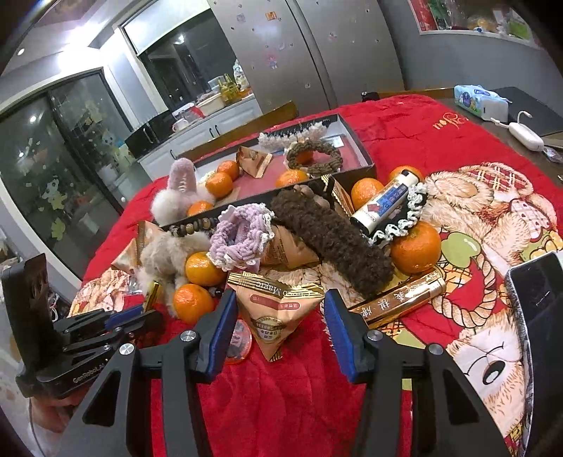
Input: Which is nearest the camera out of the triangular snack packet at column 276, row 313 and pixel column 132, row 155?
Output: triangular snack packet at column 276, row 313
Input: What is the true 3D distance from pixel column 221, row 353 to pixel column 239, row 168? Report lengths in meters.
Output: 0.327
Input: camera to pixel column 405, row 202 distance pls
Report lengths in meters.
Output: 0.139
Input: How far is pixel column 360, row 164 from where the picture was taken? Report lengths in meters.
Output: 0.247
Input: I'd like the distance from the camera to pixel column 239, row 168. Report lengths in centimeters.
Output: 35.5
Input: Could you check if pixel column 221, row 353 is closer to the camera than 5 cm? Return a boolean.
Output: false
